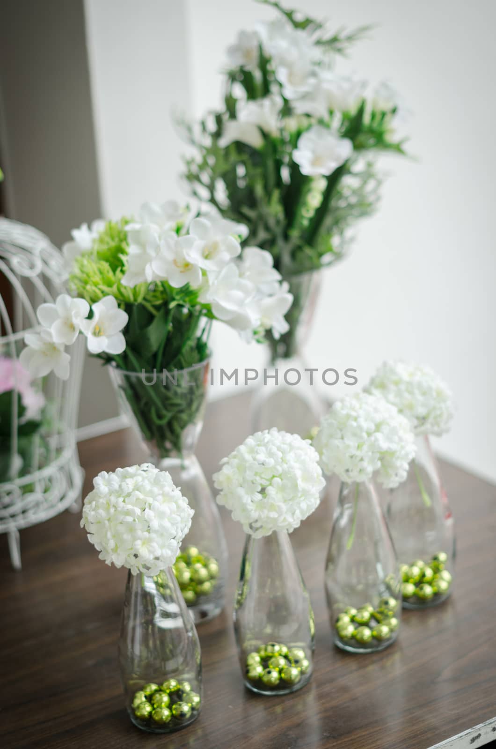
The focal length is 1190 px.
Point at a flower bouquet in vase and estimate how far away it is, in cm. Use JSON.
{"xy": [165, 344], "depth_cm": 94.1}
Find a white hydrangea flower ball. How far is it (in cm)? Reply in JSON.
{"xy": [270, 482], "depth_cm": 82.5}
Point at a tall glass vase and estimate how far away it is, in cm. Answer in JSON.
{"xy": [174, 455], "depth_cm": 97.7}
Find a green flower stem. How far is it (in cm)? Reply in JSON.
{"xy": [353, 520], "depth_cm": 91.8}
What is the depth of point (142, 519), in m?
0.80
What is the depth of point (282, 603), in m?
0.88
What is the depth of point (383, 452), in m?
0.87
